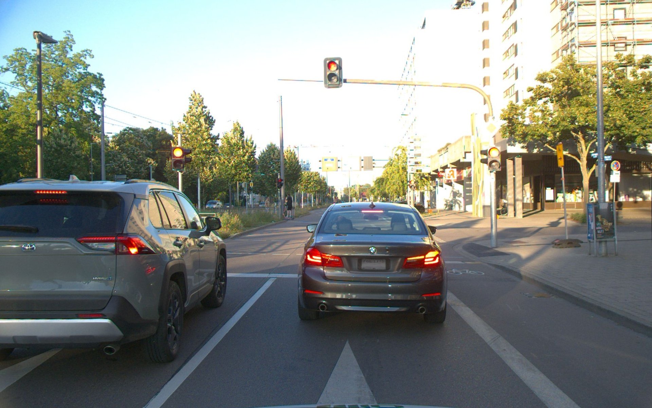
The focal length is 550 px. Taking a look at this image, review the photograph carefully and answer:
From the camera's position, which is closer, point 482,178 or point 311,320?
point 311,320

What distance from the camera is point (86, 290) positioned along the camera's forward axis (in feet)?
13.9

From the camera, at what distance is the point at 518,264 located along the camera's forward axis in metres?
12.2

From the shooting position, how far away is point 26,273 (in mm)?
4205

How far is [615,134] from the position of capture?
33.6 meters

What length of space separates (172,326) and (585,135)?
117 feet

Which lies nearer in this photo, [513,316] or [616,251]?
[513,316]

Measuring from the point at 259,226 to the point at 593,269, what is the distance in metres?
20.0

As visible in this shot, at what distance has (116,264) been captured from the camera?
4321 millimetres

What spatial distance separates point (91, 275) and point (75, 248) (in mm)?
231

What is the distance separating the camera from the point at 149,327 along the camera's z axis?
4.51 metres

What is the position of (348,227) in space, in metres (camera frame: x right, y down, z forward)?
(0.20, 0.30, 6.37)

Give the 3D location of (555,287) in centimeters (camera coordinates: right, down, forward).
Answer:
(384, 141, 942)

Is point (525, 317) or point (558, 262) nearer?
point (525, 317)

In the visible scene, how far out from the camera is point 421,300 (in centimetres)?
607

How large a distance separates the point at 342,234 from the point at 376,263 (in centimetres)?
49

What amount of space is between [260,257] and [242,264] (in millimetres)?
1469

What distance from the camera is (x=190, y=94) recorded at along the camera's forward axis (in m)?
27.7

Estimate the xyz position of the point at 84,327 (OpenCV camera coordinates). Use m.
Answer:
(-1.88, 0.92, 4.19)

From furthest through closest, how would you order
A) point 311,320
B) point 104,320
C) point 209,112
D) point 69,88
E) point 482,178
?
point 69,88, point 482,178, point 209,112, point 311,320, point 104,320

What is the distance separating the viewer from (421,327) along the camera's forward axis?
6.22 m

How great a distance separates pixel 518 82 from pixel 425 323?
219ft

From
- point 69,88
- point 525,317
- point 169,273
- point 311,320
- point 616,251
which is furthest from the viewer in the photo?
point 69,88
